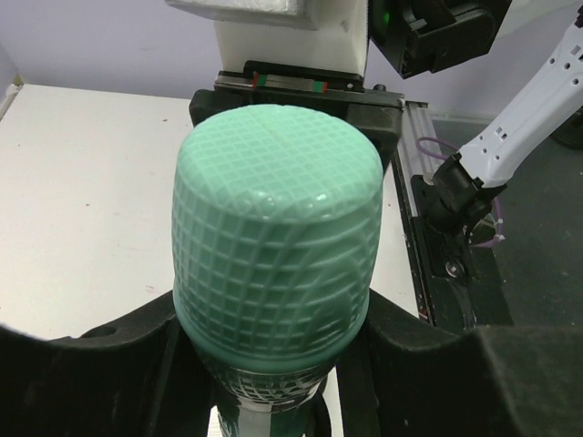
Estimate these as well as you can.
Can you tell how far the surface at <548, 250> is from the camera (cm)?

It's roughly 60.7 centimeters from the lens.

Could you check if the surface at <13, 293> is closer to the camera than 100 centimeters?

Yes.

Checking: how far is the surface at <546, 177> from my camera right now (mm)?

699 millimeters or so.

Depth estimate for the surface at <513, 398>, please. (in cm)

Looks like 3.3 centimeters.

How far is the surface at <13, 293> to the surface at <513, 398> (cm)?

59.1 centimeters or so.

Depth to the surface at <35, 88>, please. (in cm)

Somewhere near 66.7 centimeters.

